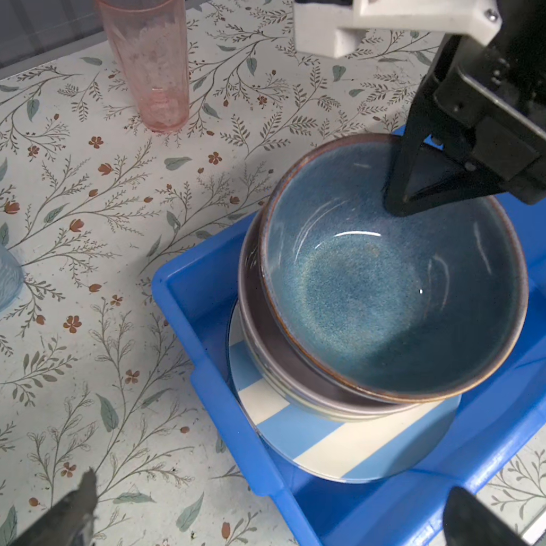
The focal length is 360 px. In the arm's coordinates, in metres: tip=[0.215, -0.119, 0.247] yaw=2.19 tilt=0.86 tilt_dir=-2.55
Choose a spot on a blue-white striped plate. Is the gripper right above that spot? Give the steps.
Blue-white striped plate: at (364, 451)
Where the gripper would land: (253, 484)
Error right in the picture: about 0.089 m
Error up in the picture: about 0.019 m
Picture right, in the arm's axes = (cos(yaw), sin(yaw)) = (cos(2.19), sin(2.19)) = (-0.580, 0.814)
Picture up, in the arm's axes = (-sin(yaw), cos(yaw)) = (-0.814, -0.580)
Move = error right * picture right + error up * picture up = 0.089 * (-0.580, 0.814) + 0.019 * (-0.814, -0.580) = (-0.067, 0.061) m
New position = tip + move = (0.215, -0.119) + (-0.067, 0.061) = (0.148, -0.058) m
Length of the move = sqrt((-0.067)^2 + 0.061^2) = 0.091 m
Lined up (within 0.02 m)? 0.091 >= 0.02, so no
